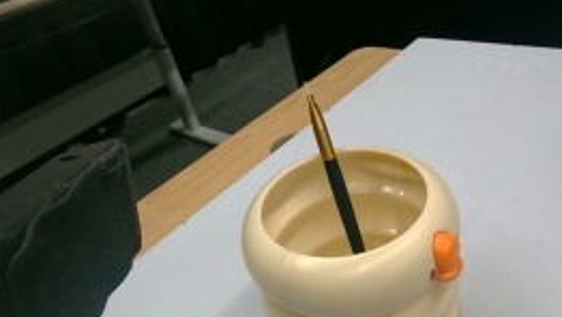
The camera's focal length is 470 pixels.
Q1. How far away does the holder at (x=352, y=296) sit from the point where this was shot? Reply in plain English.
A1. It's about 184 mm away.

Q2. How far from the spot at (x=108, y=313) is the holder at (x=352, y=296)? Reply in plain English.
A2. roughly 217 mm

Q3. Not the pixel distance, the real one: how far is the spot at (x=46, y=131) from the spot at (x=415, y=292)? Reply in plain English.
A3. Best guess: 1694 mm.

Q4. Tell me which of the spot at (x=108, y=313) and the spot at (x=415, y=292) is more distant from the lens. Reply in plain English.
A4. I think the spot at (x=108, y=313).

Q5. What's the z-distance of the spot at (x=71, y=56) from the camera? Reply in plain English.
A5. That's 1685 mm.

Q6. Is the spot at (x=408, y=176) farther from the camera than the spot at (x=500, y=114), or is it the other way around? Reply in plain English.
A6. The more distant is the spot at (x=500, y=114).

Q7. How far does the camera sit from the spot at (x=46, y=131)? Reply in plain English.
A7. Close to 1650 mm.

